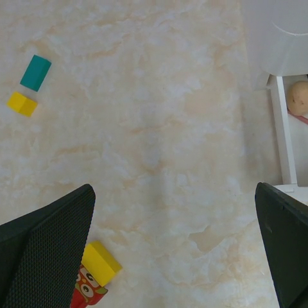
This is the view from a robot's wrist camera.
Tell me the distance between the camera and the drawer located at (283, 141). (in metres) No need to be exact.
around 0.27 m
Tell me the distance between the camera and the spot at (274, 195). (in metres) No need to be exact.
around 0.12 m
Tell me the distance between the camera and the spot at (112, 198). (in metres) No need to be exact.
around 0.38 m
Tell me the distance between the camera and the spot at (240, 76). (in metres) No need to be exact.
around 0.36 m
